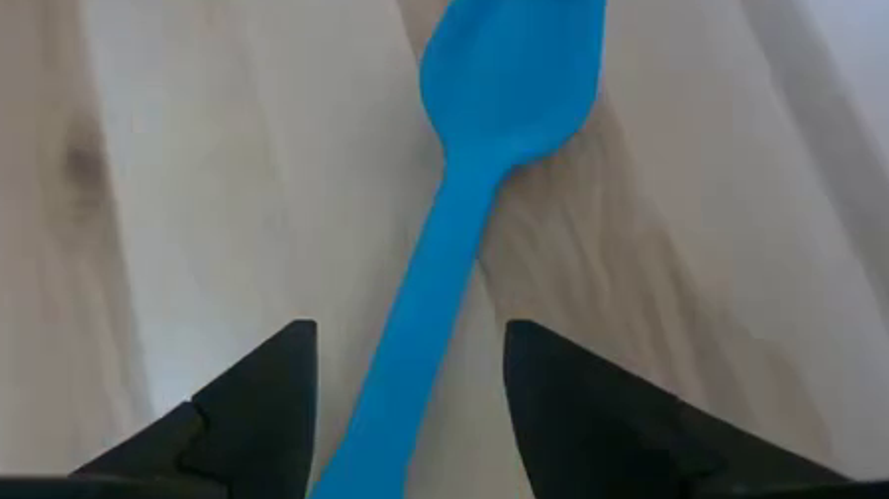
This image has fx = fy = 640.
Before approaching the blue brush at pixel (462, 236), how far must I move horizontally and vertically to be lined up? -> 1.4 cm to the right, then 0.5 cm up
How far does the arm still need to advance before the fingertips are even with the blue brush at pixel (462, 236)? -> about 4.6 cm
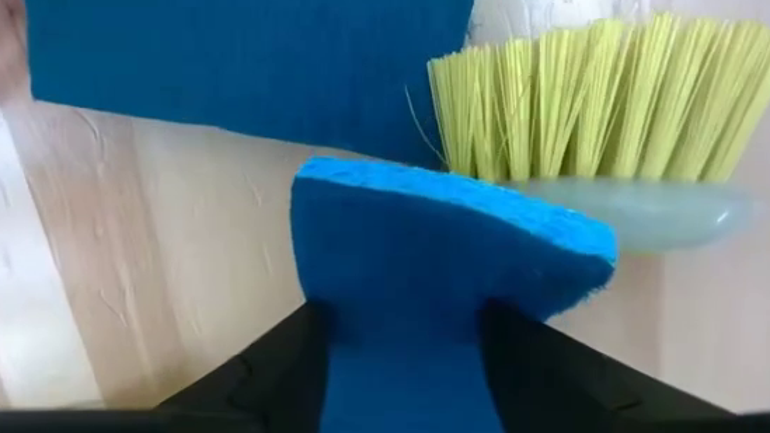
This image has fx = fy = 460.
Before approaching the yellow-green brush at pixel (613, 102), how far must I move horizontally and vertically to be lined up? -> 5.2 cm to the right, then 4.8 cm up
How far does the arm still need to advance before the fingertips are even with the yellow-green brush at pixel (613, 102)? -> about 2.1 cm
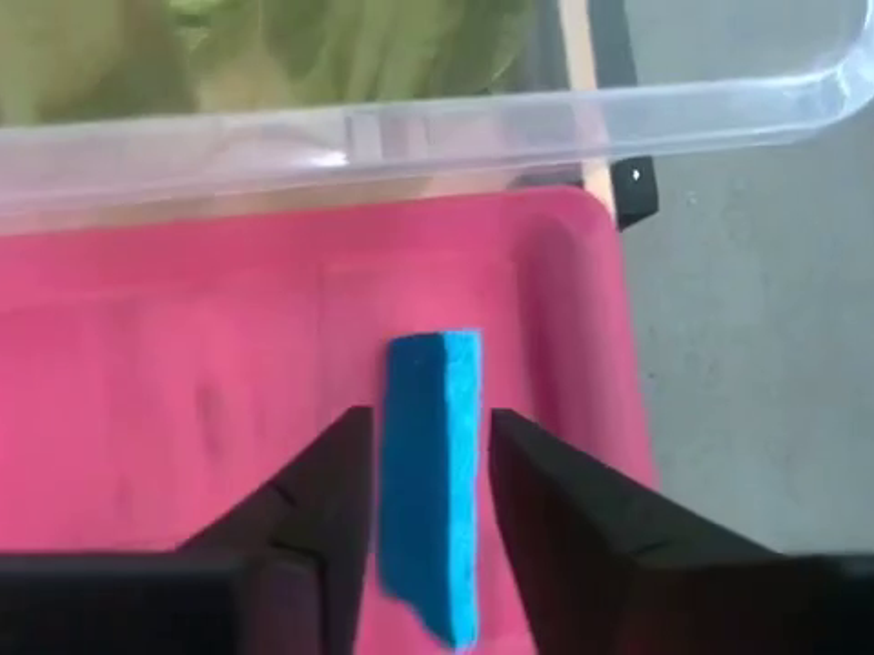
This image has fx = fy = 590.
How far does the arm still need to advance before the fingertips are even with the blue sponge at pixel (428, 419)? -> about 8.3 cm
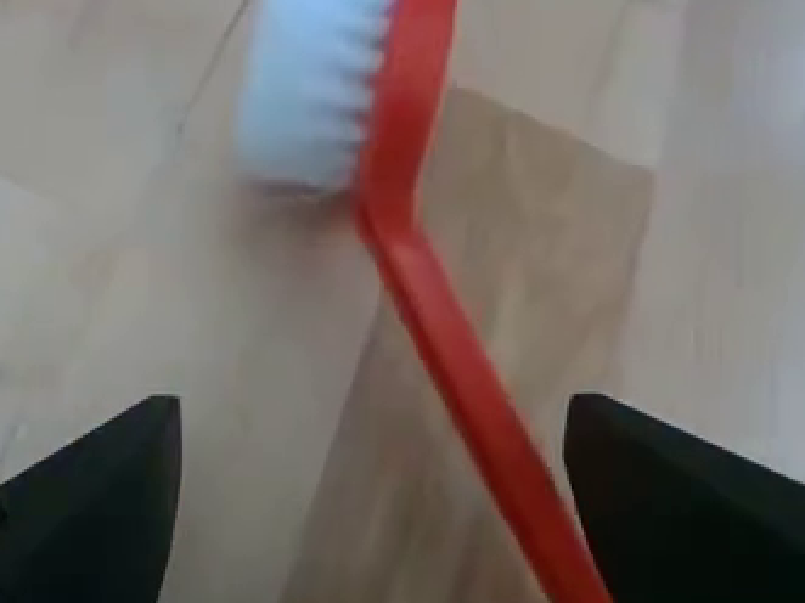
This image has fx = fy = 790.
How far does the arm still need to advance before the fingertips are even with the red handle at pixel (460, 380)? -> about 0.7 cm
